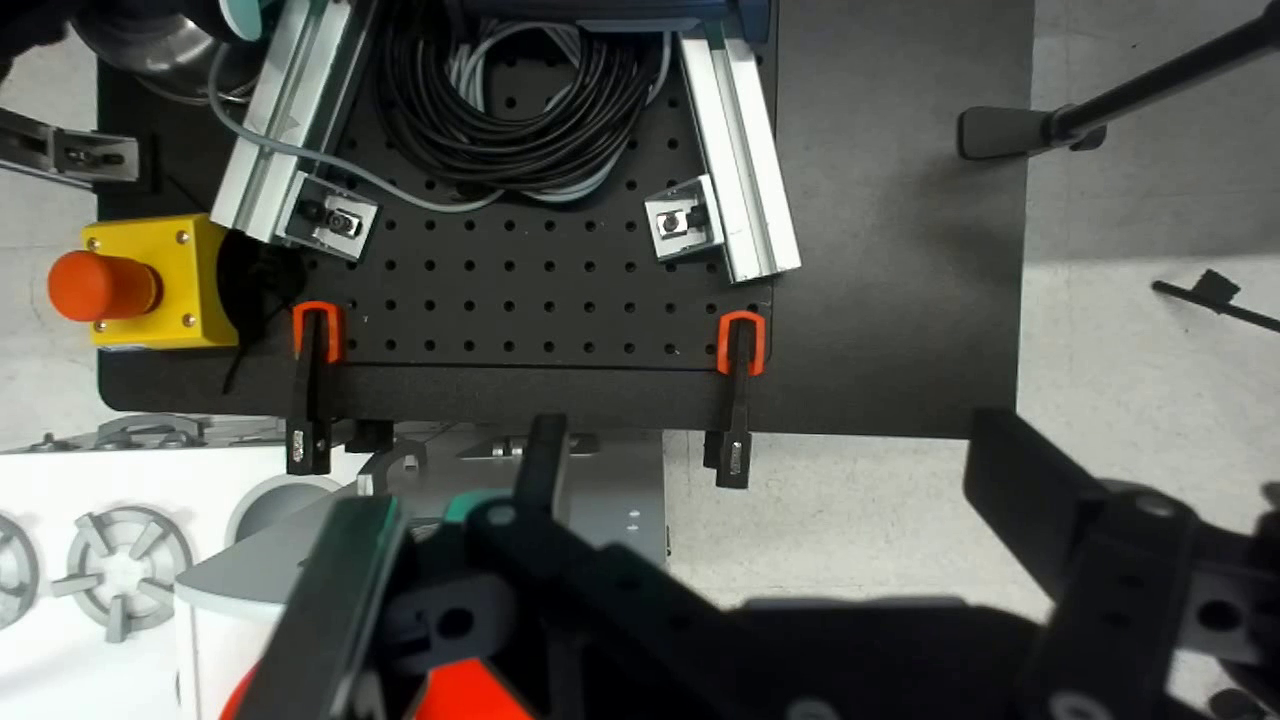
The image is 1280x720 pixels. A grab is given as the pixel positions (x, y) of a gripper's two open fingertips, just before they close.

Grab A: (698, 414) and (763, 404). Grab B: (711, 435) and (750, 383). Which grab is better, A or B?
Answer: A

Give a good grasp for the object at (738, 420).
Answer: [[707, 395], [759, 395]]

